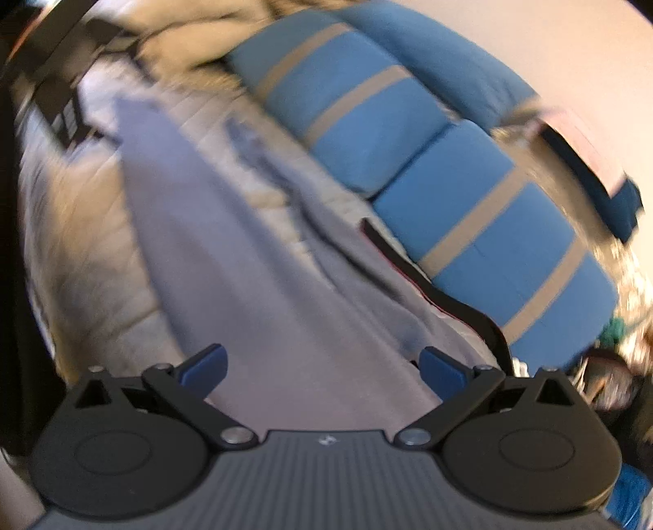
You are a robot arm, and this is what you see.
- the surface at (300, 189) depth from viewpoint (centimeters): 45
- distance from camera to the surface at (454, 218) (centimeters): 58
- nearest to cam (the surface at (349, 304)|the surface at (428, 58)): surface at (349, 304)
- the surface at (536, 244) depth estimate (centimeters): 52
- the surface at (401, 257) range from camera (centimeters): 58
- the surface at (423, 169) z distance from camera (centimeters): 61
